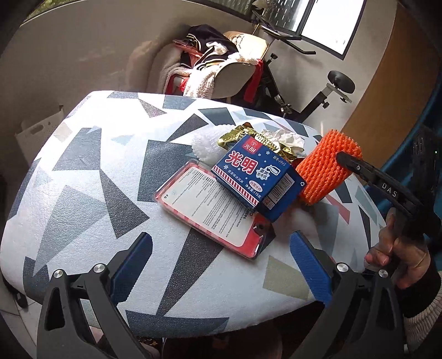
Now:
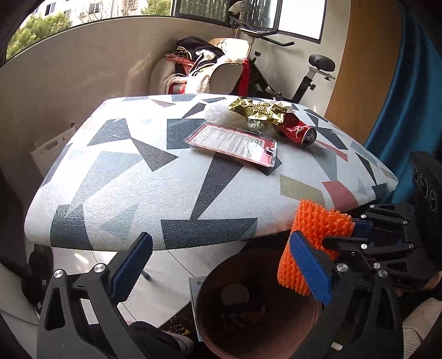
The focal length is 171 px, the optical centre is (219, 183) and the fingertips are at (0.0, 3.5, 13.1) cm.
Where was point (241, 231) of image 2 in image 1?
[209, 329]
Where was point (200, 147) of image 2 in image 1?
[170, 210]
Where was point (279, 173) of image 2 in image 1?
[268, 253]
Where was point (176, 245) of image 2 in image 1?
[142, 334]
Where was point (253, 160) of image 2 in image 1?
[233, 245]
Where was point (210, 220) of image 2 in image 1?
[177, 318]
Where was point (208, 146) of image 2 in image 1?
[181, 212]
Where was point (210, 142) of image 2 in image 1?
[186, 203]
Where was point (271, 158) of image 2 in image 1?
[258, 242]
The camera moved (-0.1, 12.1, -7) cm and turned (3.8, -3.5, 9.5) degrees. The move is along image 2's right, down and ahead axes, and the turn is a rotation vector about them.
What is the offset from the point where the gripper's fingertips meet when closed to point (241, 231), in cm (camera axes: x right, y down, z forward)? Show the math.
Same point in image 1: (209, 329)
Lens distortion: too large to triangulate
Depth ≈ 20.3 cm
Right of the camera = (x − centre x) × depth ÷ focal length = (241 − 219) × 20.3 ÷ 171 = 2.6 cm
Down from the camera = (y − centre y) × depth ÷ focal length = (231 − 183) × 20.3 ÷ 171 = 5.7 cm
Offset = (right, down, depth) − fingertips = (2.6, 5.7, 20.3) − (0.0, 3.5, 13.1) = (2.6, 2.2, 7.2) cm
Is that point where the fingertips would close? no
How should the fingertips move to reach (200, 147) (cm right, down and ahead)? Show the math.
Same point in image 1: (170, 210)
Lens distortion: small
Corrected for the turn = (170, 210) rotated by (-3.8, 3.5, -9.5) degrees = (186, 228)
Parallax in y = 228 − 147 = 81 px
Pixels from centre = 228 − 183 = 45 px
Depth = (focal length × move down − pixels from centre × move ahead) ÷ parallax = (171 × 12.1 − 45 × (-7)) ÷ 81 = (2069.1 − (-315)) ÷ 81 = 2384.1 ÷ 81 = 29.4 cm
Right of the camera ≈ -3.5 cm
Down from the camera ≈ -6.4 cm
Offset = (right, down, depth) − fingertips = (-3.5, -6.4, 29.4) − (0.0, 3.5, 13.1) = (-3.5, -9.9, 16.3) cm
Is that point where the fingertips would close? no
